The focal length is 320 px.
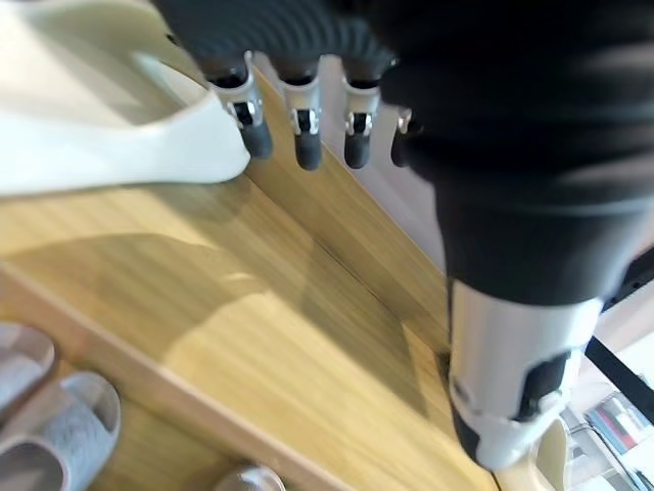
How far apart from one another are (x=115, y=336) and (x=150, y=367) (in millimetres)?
21

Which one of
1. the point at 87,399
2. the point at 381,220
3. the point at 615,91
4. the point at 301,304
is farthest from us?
the point at 381,220

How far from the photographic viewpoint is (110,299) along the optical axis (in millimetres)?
154

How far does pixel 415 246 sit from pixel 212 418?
35.9cm

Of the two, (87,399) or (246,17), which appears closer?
(246,17)

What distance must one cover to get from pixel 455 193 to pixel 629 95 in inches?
1.08

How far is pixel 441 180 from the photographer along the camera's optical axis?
6.3 cm

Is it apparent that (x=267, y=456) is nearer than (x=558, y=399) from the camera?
No

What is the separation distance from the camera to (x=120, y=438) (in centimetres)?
15.3

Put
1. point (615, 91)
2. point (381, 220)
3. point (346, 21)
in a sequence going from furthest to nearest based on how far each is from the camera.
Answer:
point (381, 220)
point (346, 21)
point (615, 91)

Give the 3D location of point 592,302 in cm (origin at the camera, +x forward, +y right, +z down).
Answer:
(6.8, 5.5, 0.8)

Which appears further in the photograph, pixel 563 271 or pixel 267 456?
pixel 267 456

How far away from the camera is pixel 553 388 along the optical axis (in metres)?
0.082

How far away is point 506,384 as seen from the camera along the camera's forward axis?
84 mm

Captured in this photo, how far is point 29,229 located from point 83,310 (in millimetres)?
45

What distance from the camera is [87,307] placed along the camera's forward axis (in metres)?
0.144

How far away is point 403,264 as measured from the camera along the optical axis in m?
0.469

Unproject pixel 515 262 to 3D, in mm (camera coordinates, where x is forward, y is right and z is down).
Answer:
(65, 37, 0)

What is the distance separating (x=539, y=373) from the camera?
8.0 cm

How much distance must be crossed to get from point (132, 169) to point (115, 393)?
5.15 inches

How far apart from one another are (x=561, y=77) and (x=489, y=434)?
9.4 cm

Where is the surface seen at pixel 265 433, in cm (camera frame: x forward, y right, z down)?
(17.6, -3.8, 9.3)

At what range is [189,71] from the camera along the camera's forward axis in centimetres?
28.1
